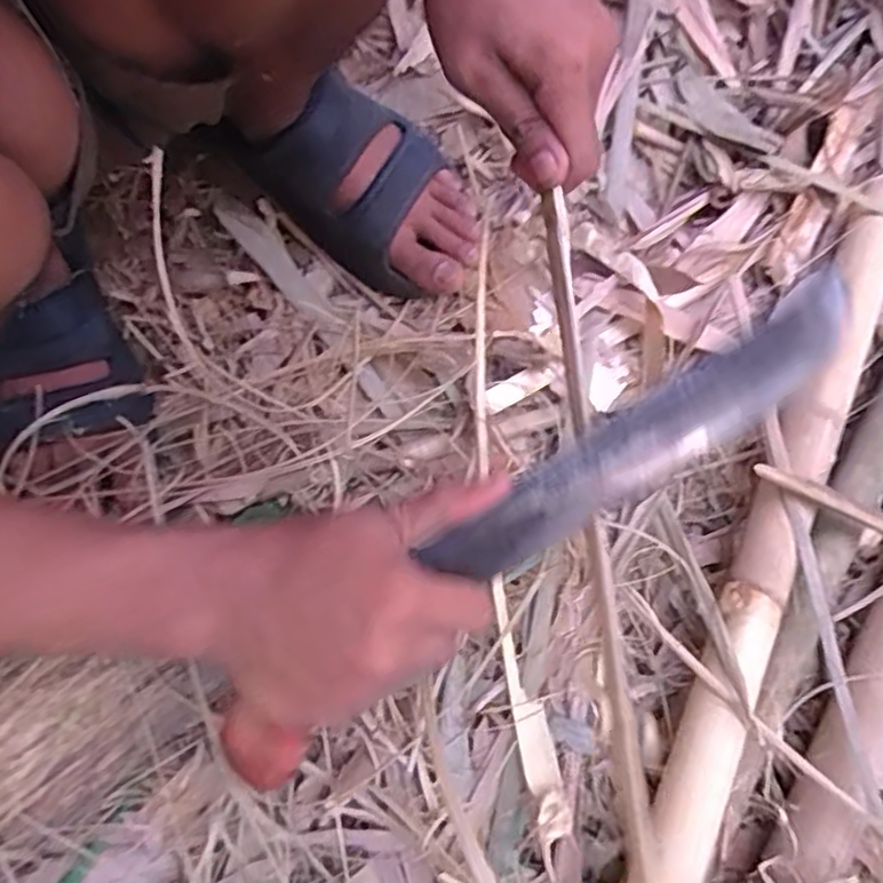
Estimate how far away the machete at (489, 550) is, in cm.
32.8
